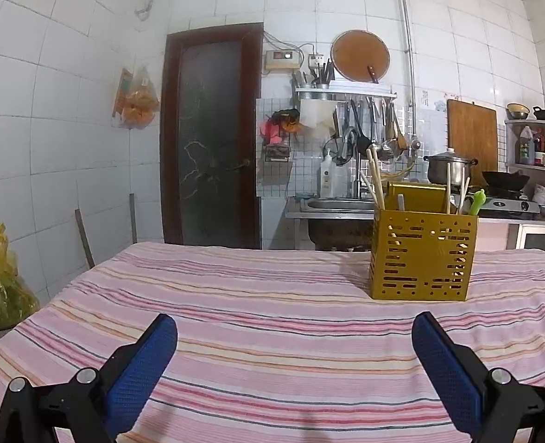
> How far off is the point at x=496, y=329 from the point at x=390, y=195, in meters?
Roughly 0.26 m in a straight line.
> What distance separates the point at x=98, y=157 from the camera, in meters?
Close to 1.40 m.
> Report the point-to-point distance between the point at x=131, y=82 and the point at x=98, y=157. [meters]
I get 0.57 m.
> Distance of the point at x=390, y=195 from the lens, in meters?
Looks like 0.42 m.
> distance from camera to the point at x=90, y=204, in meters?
The camera is 1.34 m from the point at x=90, y=204.
